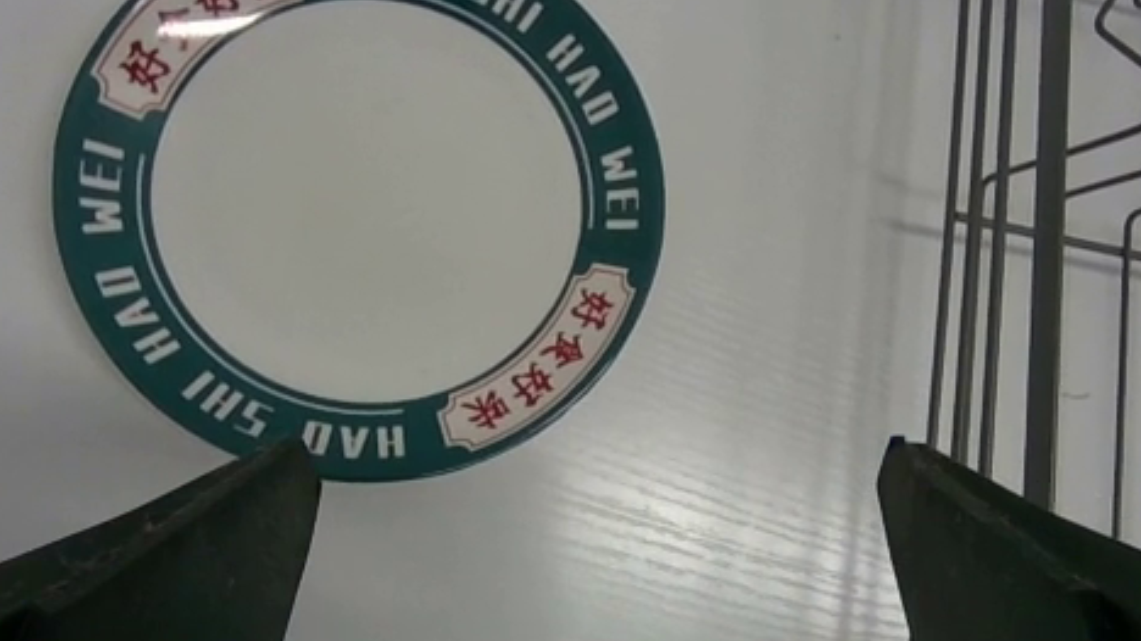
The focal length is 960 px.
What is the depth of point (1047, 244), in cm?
26.1
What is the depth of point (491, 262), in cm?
30.7
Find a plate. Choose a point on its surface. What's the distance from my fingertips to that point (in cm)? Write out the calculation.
Where the fingertips would meet: at (591, 466), depth ≈ 14.9 cm
Plate: at (364, 235), depth ≈ 29.9 cm
Forward = object depth - fingertip depth = 29.9 - 14.9 = 15.0 cm
Right of the fingertips ≈ -7.8 cm
Down from the fingertips ≈ -5.4 cm
Distance = sqrt(forward^2 + right^2 + down^2) = sqrt(15.0^2 + (-7.8)^2 + (-5.4)^2) = 17.7 cm
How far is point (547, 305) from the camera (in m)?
0.309
